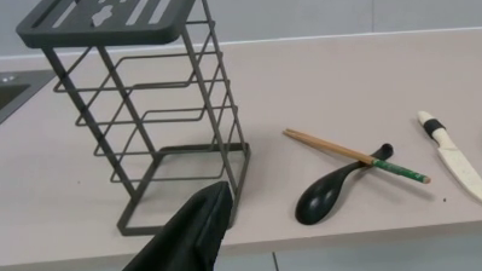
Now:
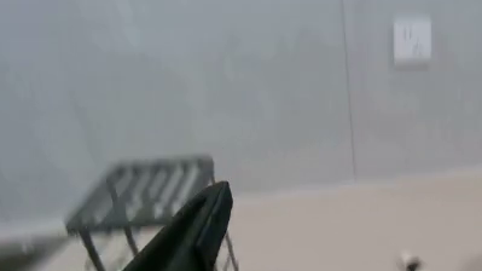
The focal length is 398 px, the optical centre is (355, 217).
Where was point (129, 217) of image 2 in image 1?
[96, 22]
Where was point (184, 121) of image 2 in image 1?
out of view
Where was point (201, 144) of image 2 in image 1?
out of view
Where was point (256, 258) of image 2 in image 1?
[258, 107]
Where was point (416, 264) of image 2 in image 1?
[433, 126]
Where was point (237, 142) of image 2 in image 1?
out of view
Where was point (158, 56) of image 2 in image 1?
out of view
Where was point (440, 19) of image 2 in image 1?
out of view
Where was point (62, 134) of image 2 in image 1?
out of view
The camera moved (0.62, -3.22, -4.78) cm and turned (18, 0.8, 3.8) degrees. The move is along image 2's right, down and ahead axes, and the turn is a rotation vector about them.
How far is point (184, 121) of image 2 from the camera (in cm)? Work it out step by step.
Match in image 1: out of view, so can't triangulate
Estimated depth ≈ 87.1 cm
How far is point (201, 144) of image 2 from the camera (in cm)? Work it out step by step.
Match in image 1: out of view, so can't triangulate
Estimated depth ≈ 89.7 cm
